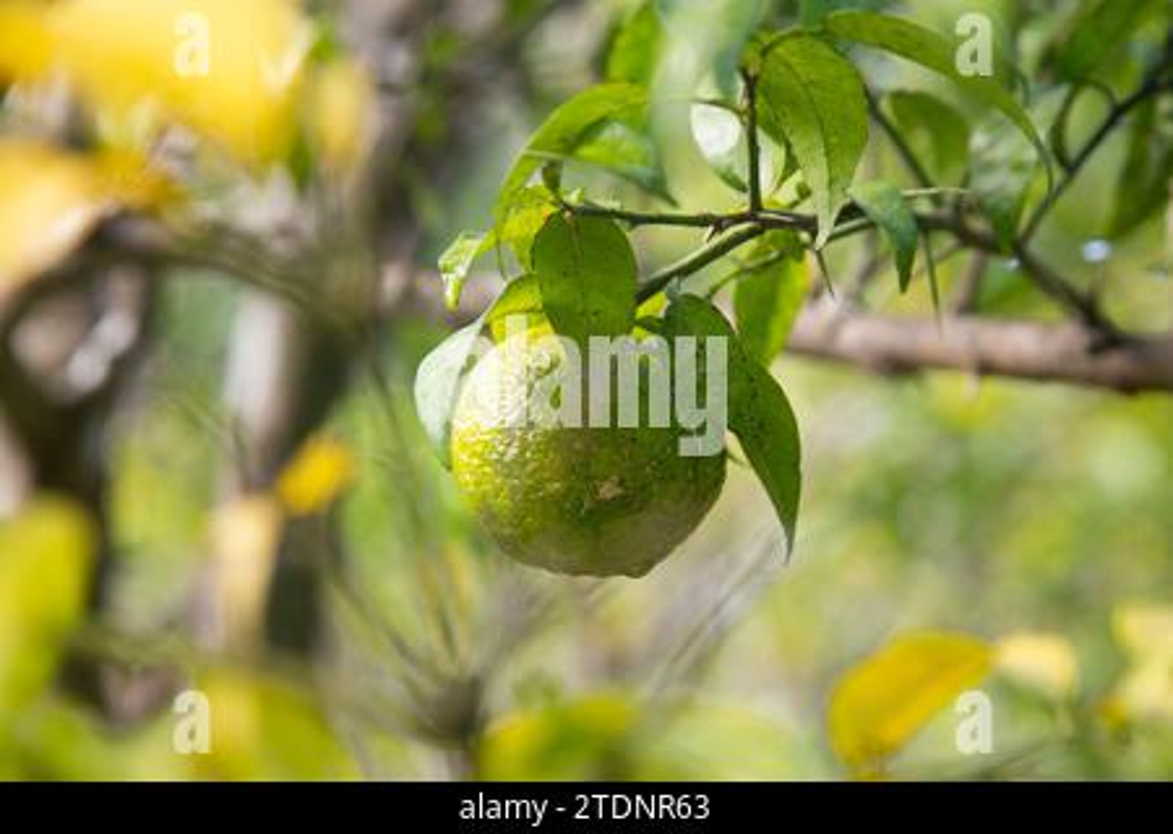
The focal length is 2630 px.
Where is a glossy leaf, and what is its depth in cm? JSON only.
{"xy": [752, 410], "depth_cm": 63.1}
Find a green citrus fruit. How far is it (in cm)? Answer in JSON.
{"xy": [572, 470], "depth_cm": 64.0}
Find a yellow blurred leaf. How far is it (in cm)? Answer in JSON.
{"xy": [900, 694], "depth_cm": 88.4}
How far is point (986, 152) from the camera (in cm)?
78.1
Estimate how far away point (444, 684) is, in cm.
85.9
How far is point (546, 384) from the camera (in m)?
0.638
